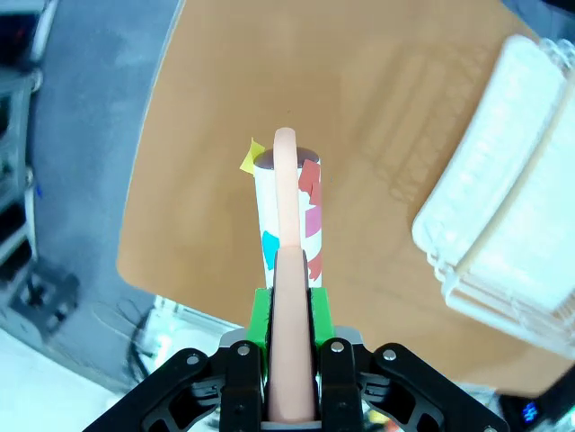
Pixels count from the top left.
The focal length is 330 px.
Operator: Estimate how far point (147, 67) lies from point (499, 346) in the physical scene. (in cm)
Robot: ~138.3 cm
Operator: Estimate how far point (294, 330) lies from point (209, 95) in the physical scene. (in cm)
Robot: ~30.8 cm
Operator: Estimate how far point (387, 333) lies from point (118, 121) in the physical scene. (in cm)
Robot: ~122.8 cm
